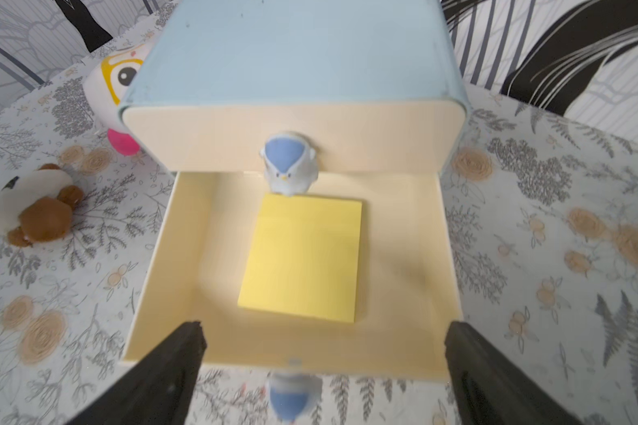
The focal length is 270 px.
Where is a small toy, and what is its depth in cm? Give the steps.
Position in the image: (32, 208)
Edge pixels: (7, 183), (65, 234)
Span in pixels = √((65 - 7)² + (234 - 183)²) = 77 px
True span ≈ 8.1 cm
Depth = focal length · true span / span in pixels = 270 · 8.1 / 77 = 28.4 cm
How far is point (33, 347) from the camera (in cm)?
23.7
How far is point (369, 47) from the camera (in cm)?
13.5
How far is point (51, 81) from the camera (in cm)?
42.8
